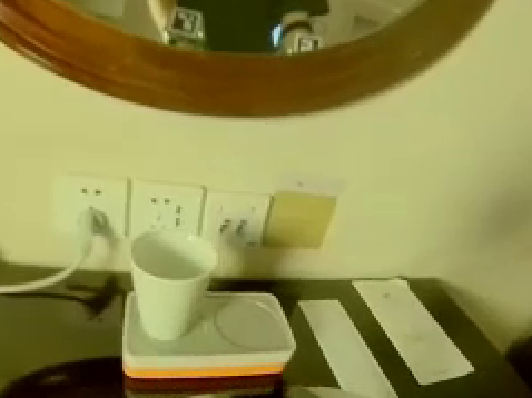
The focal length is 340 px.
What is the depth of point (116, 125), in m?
0.369
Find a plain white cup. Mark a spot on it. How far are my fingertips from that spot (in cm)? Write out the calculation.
Where the fingertips would meet: pixel (276, 378), depth ≈ 11.0 cm
Plain white cup: pixel (172, 263), depth ≈ 34.6 cm
Forward = object depth - fingertip depth = 34.6 - 11.0 = 23.6 cm
Right of the fingertips ≈ -9.3 cm
Down from the fingertips ≈ -1.2 cm
Total distance = sqrt(forward^2 + right^2 + down^2) = sqrt(23.6^2 + (-9.3)^2 + (-1.2)^2) = 25.4 cm
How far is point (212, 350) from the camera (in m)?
0.335
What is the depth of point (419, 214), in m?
0.548
